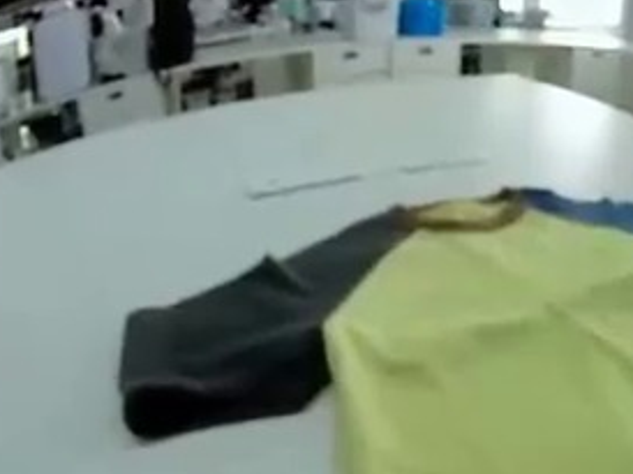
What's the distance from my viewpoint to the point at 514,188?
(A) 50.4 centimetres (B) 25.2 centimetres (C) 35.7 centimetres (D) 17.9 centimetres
(A) 50.4 centimetres
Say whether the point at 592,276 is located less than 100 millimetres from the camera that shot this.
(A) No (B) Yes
(A) No
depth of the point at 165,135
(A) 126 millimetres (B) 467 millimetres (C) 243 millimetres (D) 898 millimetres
(D) 898 millimetres
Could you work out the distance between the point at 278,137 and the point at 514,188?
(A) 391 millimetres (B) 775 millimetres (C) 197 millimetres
(A) 391 millimetres
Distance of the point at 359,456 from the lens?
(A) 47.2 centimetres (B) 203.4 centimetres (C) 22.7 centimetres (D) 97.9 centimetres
(C) 22.7 centimetres
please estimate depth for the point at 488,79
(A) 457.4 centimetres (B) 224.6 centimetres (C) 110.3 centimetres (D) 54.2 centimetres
(C) 110.3 centimetres
